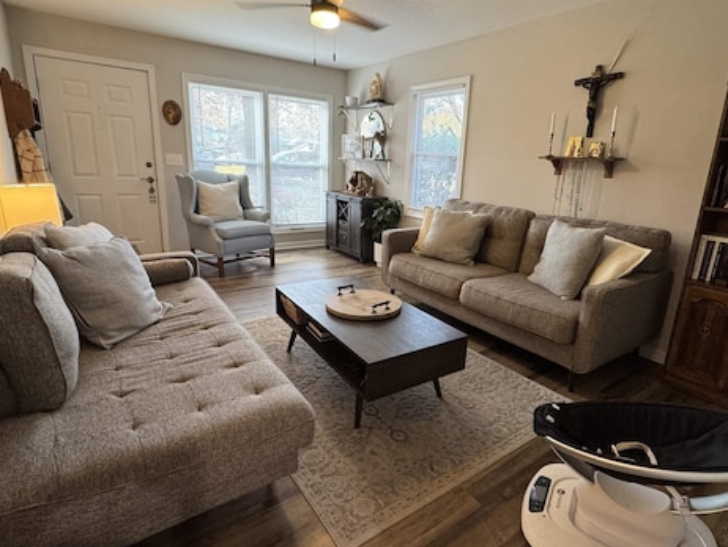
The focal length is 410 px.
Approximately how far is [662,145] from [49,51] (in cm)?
504

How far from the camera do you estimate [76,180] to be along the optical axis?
4.16m

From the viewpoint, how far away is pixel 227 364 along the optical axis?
1.63 metres

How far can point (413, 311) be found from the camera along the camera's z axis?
2.29m

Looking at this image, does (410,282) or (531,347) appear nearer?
(531,347)

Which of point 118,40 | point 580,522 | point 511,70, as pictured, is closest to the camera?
point 580,522

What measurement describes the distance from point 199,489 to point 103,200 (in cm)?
397

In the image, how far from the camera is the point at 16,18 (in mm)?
3673

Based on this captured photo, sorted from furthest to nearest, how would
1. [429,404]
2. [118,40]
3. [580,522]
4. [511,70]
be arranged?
[118,40]
[511,70]
[429,404]
[580,522]

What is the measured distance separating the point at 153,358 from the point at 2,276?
1.85 feet

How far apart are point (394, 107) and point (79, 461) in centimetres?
440

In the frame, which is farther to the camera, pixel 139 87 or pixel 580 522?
pixel 139 87

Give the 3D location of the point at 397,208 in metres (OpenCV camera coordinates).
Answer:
(0.42, -0.76, 4.69)

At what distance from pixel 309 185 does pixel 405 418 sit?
414 centimetres

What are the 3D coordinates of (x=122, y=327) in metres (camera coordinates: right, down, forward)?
(-1.03, 0.23, 1.84)

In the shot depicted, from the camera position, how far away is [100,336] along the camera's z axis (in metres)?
1.78

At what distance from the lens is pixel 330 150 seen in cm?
555

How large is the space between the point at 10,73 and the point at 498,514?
4.75m

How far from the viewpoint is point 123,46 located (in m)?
4.10

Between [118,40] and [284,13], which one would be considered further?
[118,40]

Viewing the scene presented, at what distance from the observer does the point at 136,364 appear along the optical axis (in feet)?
5.37

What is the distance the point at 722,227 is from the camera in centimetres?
220

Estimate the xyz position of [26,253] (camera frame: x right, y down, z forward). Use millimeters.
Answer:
(-1374, -88, 1780)
